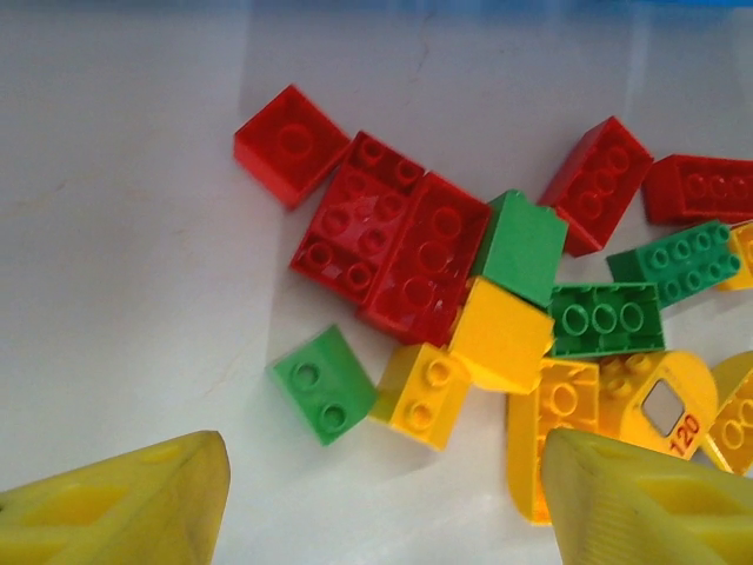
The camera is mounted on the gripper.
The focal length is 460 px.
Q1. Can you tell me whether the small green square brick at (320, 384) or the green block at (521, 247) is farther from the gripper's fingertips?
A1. The green block.

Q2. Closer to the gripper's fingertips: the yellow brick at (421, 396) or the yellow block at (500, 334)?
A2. The yellow brick.

